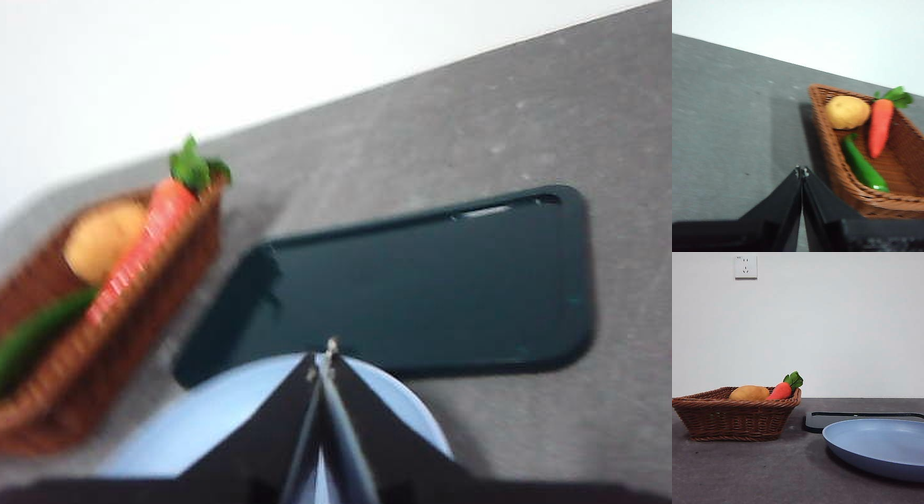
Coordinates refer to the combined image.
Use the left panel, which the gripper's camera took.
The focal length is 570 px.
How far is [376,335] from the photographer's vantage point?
1.109 feet

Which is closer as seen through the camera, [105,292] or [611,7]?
[105,292]

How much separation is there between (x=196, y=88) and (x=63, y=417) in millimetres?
604

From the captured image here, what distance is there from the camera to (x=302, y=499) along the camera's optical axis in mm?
96

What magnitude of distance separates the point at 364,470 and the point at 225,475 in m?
0.02

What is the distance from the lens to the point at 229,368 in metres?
0.37

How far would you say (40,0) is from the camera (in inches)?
31.82

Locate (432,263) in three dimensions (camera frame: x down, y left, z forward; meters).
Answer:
(0.008, -0.062, 0.373)

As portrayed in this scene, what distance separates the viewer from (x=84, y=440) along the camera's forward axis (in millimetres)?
370

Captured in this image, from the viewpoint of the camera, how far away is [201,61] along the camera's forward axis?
80.7cm

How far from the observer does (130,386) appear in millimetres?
406

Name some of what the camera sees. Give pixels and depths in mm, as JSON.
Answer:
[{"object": "basket", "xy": [46, 425], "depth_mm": 330}, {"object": "pepper", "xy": [21, 346], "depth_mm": 436}, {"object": "dark tray", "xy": [414, 284], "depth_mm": 364}, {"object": "blue plate", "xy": [198, 430], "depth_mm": 322}]

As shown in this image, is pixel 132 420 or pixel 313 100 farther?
pixel 313 100

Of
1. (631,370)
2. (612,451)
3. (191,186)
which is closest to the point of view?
(612,451)

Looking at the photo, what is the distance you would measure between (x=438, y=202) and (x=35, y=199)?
87.2 centimetres

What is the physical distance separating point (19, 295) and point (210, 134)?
0.44m

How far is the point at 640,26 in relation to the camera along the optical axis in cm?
58.0

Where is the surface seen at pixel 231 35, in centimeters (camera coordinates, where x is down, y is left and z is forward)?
(-29.2, 13.9, 77.3)
